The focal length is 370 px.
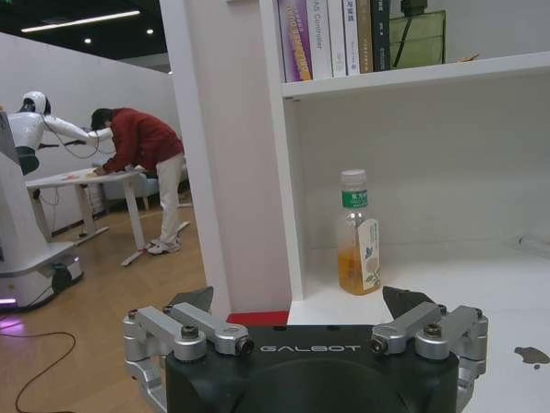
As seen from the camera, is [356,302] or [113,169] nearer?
[356,302]

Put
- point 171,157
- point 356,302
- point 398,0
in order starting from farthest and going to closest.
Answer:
point 171,157 > point 398,0 > point 356,302

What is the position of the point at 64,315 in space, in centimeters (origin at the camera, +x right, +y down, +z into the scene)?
(-133.0, 68.8, 228.3)

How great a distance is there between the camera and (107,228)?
4.21m

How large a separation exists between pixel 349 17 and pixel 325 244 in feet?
1.53

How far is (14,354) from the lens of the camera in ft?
6.34

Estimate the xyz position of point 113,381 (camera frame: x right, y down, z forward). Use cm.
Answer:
(-72.3, 78.4, 161.9)

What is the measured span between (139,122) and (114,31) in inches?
160.98

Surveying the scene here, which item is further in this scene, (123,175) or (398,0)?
(123,175)

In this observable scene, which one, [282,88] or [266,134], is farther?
[266,134]

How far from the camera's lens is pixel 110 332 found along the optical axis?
6.674ft

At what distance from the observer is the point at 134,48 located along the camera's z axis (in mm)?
6130

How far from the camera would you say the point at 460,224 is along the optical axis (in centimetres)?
76.6

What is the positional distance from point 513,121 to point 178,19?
0.70 metres

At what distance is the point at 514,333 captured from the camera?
44.2cm

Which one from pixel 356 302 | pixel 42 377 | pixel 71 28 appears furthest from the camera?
pixel 71 28

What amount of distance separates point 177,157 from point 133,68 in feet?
12.12

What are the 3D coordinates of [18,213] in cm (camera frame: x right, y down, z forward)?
(-165.6, 4.8, 235.1)

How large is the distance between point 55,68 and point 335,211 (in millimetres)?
4795

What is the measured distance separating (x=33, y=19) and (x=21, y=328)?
5.56m

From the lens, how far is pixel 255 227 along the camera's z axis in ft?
2.78

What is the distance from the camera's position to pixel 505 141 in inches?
28.05

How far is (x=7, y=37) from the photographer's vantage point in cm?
375.9
